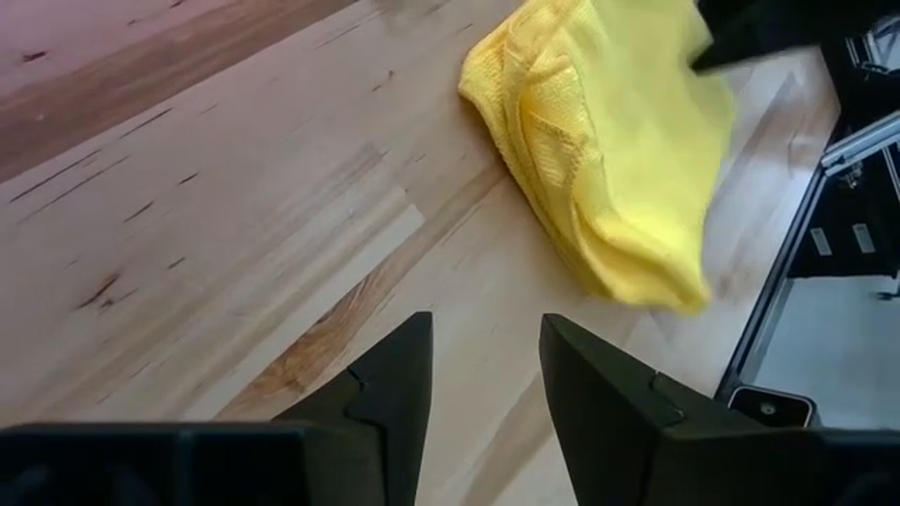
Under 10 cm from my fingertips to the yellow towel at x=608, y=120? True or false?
False.
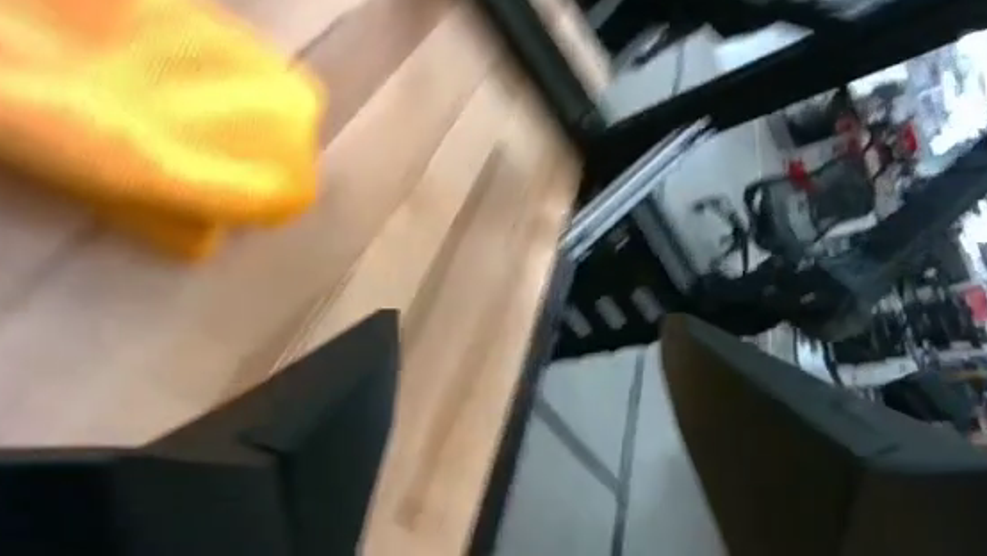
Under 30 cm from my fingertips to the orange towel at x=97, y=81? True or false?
True.
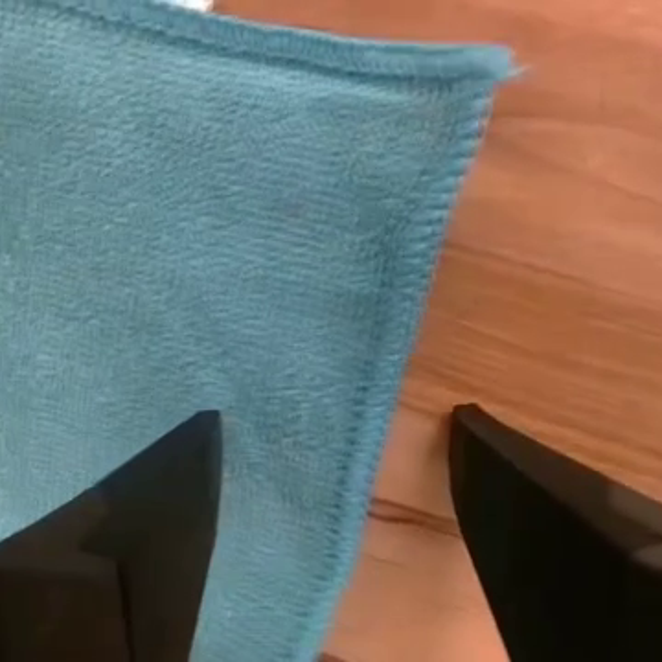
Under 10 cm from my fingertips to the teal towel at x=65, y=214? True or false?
True.
